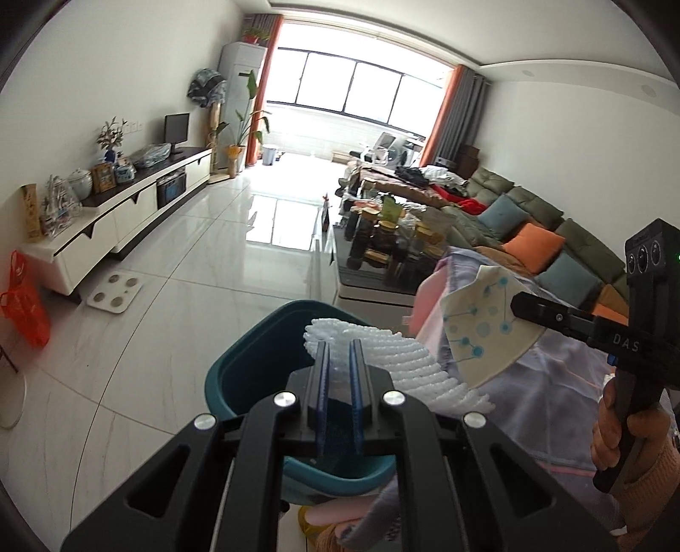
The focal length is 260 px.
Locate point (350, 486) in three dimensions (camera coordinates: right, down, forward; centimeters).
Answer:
(0.7, 15.0, 14.9)

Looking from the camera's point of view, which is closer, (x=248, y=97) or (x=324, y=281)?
(x=324, y=281)

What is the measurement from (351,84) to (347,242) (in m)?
4.177

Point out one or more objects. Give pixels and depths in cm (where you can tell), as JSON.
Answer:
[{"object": "green sofa", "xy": [531, 204], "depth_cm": 181.5}, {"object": "coffee table", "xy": [340, 272], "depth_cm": 89.5}, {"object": "white foam net sleeve", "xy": [395, 361]}, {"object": "floor scale", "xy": [115, 293]}, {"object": "orange bag", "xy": [26, 297]}, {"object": "crushed paper cup", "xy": [480, 331], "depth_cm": 17.8}]

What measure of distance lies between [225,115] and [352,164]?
1.570 metres

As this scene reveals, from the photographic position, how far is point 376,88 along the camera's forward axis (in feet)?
12.218

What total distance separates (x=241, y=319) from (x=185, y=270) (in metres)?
0.493

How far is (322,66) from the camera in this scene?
11.108 ft

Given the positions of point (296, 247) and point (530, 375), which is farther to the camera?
point (296, 247)

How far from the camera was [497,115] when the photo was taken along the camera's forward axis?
2.507 m

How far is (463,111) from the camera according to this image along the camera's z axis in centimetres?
279.1

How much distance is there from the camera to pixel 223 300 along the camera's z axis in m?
1.174

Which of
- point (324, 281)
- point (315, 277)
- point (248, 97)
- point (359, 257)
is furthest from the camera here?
point (248, 97)

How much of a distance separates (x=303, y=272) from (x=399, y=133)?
392.8cm

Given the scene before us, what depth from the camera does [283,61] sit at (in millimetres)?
3214

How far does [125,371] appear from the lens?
696 millimetres

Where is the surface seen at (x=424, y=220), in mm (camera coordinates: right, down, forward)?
(374, -277, 1117)

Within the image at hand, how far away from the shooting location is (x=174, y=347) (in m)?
0.873
